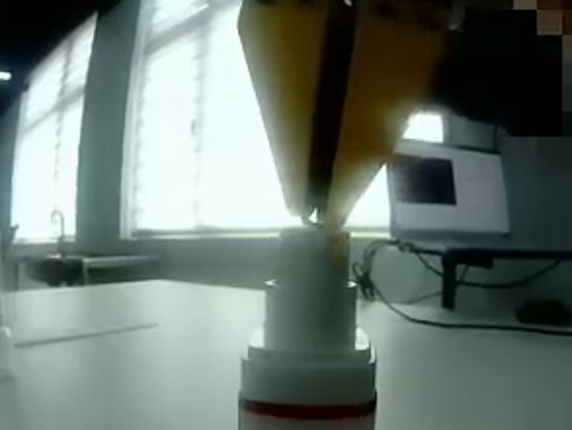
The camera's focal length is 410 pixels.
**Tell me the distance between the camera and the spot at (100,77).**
Approximately 2.41 meters

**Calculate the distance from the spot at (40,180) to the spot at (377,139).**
Approximately 3.39 meters

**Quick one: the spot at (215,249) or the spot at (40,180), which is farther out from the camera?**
The spot at (40,180)

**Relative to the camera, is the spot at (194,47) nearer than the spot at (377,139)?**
No

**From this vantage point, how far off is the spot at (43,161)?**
Approximately 2.84 meters

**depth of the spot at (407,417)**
Approximately 0.24 meters

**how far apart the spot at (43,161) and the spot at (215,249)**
Approximately 2.02 meters

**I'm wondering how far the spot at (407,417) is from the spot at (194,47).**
Approximately 2.03 meters

